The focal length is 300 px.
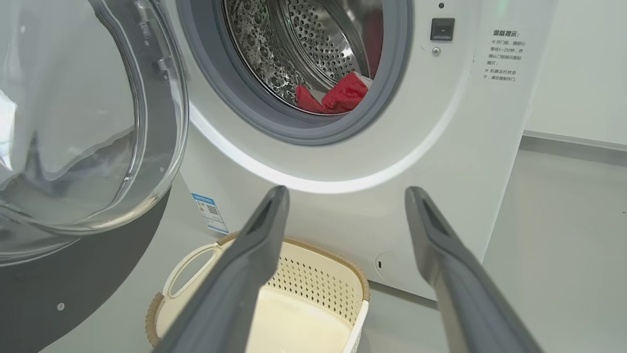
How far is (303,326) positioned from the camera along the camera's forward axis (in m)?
0.503

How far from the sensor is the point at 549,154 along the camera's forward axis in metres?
0.872

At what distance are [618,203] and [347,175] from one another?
2.418ft

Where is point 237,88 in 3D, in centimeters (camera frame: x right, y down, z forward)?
(-12.2, -14.2, 49.2)

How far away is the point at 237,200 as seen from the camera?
0.582 metres

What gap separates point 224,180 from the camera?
56.3 centimetres

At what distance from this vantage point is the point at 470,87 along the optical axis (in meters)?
0.292

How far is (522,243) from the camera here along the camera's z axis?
603 mm

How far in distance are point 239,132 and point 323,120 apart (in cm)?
14.9

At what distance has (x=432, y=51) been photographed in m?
0.308

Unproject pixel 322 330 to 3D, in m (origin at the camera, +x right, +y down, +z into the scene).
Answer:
(0.015, 0.262, 0.488)

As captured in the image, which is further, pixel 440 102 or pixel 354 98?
pixel 354 98

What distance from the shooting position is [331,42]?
752 millimetres

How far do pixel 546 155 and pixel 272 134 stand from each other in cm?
88.2

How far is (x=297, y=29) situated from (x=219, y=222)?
51.4 cm

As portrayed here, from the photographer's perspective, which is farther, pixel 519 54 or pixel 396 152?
pixel 396 152

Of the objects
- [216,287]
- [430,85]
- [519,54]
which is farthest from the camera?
[430,85]

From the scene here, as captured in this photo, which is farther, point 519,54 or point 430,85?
point 430,85

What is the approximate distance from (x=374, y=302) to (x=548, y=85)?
0.726 m

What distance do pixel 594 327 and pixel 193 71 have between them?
77.6 cm

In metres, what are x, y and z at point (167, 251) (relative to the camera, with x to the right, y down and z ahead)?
(-0.345, 0.178, 0.712)

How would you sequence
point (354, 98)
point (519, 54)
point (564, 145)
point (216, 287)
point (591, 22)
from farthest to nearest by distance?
1. point (564, 145)
2. point (591, 22)
3. point (354, 98)
4. point (519, 54)
5. point (216, 287)

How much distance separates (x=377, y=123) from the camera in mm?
382
